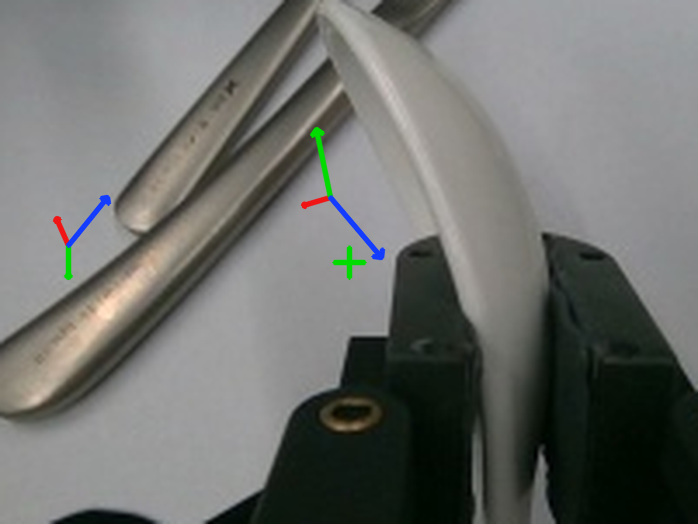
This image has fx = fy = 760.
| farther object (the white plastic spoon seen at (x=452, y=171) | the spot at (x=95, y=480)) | the spot at (x=95, y=480) |
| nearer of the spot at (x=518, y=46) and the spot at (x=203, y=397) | the spot at (x=203, y=397) |
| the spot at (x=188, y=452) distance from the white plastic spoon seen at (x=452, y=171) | 75 mm |
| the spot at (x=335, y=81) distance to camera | 158 mm |
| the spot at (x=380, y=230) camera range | 148 mm |
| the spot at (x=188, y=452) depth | 136 mm |
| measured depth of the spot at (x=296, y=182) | 155 mm |
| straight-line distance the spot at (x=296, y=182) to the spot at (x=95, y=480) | 66 mm |
